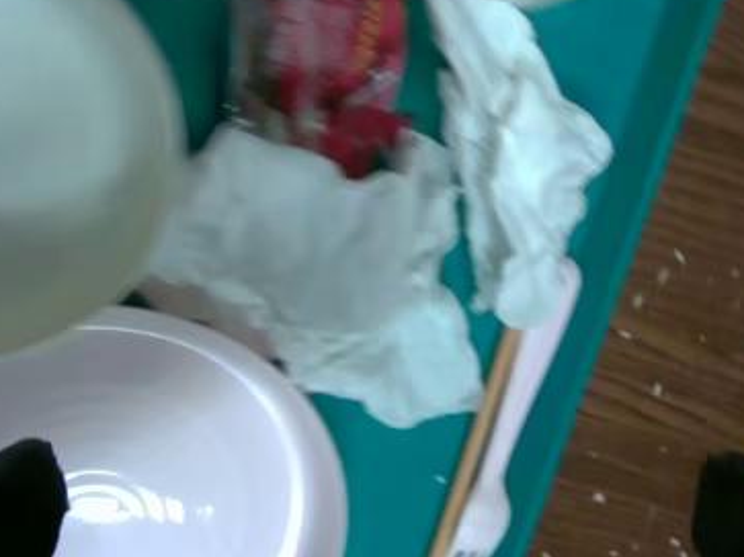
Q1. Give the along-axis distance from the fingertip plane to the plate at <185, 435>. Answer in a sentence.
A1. For the fingertips to be even with the plate at <185, 435>, the arm must advance 12.1 centimetres.

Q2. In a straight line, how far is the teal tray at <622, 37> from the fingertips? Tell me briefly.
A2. Distance from the fingertips to the teal tray: 22.9 centimetres.

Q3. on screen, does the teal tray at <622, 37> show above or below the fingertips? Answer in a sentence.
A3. The teal tray at <622, 37> appears above the fingertips in the image.

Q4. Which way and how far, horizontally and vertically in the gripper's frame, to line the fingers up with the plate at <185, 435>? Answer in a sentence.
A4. The in-plane displacement from the gripper axis to the plate at <185, 435> amounts to 7.3 centimetres left and 10.3 centimetres down.

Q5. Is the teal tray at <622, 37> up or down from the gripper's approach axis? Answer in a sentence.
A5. For pointing at the teal tray at <622, 37>, the required vertical shift in the end effector's frame is up.

